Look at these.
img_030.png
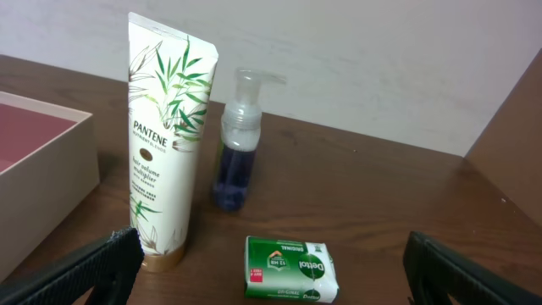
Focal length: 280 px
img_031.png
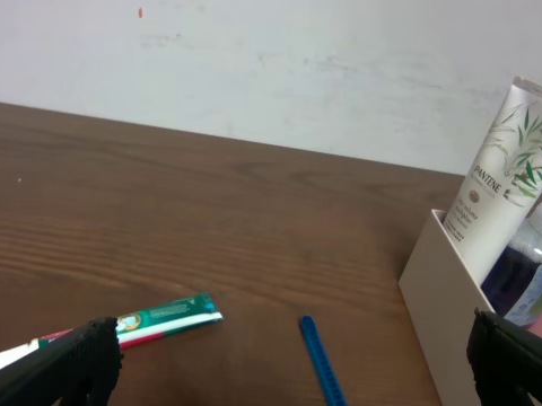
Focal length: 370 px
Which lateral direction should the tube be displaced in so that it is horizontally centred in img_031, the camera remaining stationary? left
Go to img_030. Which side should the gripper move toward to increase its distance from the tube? right
